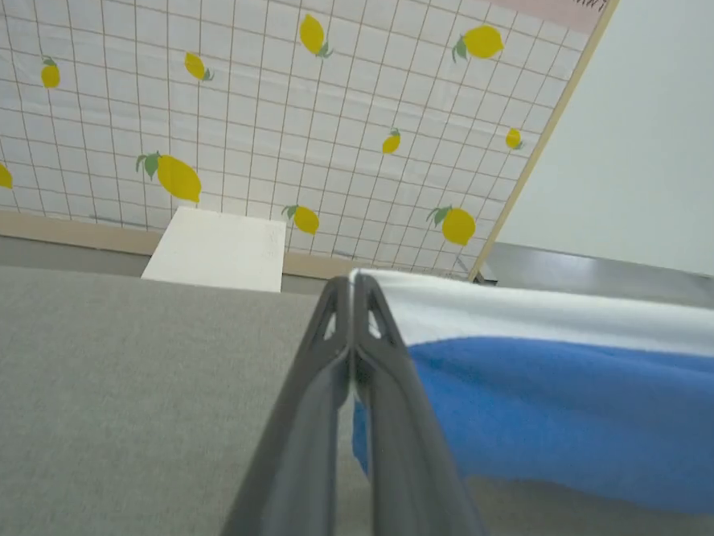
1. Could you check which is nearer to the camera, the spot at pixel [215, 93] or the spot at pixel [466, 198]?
The spot at pixel [215, 93]
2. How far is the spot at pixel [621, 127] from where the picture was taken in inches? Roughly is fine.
37 inches
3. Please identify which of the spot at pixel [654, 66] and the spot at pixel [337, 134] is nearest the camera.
The spot at pixel [337, 134]
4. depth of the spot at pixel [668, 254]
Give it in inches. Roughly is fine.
49 inches
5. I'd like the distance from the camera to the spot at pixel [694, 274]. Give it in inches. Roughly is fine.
52 inches
